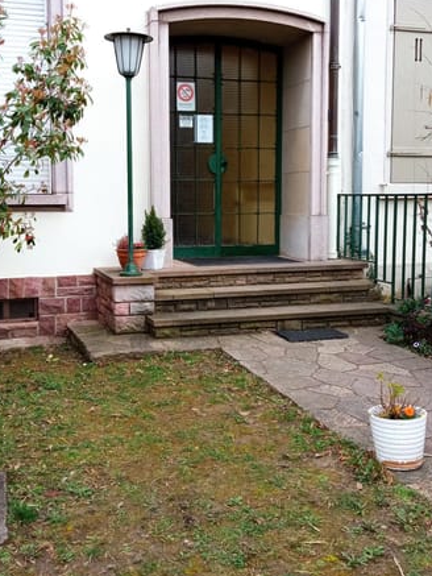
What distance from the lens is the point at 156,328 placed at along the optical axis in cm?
503

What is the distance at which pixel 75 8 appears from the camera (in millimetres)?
5378

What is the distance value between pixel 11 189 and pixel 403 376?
2948mm

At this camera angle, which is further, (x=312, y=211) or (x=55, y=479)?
(x=312, y=211)

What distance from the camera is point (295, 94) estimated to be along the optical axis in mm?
6527

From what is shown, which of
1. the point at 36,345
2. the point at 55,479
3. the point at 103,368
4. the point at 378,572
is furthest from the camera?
the point at 36,345

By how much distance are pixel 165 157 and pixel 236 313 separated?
1.55m

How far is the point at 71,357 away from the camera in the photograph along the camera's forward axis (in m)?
5.01

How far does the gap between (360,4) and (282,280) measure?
2862 millimetres

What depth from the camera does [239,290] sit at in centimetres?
543

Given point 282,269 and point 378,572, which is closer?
point 378,572

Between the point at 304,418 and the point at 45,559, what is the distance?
1675 mm

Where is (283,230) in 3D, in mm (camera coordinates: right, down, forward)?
(718, -617, 6890)

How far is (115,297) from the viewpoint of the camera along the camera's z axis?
199 inches

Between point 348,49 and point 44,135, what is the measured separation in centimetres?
346

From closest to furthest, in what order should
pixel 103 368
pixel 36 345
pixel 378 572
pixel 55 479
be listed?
pixel 378 572 → pixel 55 479 → pixel 103 368 → pixel 36 345

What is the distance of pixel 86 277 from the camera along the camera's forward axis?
18.5 feet

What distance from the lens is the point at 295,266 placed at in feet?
19.2

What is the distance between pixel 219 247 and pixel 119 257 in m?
1.58

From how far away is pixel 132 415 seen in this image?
11.9ft

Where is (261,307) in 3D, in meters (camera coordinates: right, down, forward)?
(0.38, 0.16, 5.53)

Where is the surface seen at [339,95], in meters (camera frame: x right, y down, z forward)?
(1.21, -1.90, 6.37)

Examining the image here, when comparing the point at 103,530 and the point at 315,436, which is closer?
the point at 103,530
